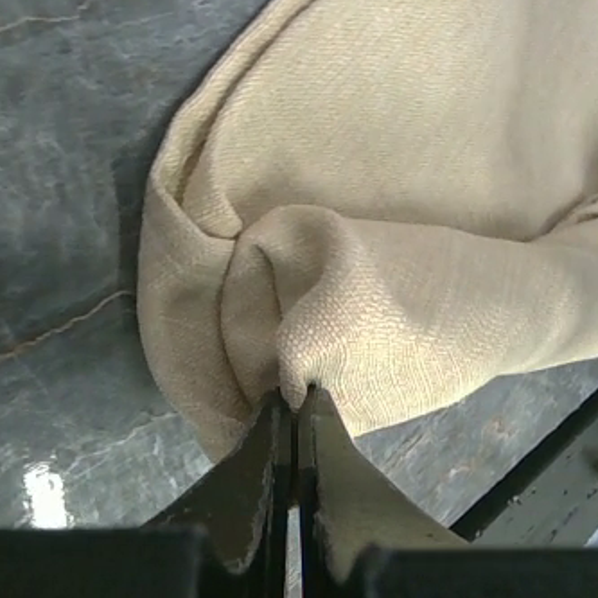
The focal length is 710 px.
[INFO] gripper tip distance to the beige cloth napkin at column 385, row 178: 67 mm
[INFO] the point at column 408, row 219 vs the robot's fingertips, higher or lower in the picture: higher
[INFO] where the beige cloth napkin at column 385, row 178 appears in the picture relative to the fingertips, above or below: above
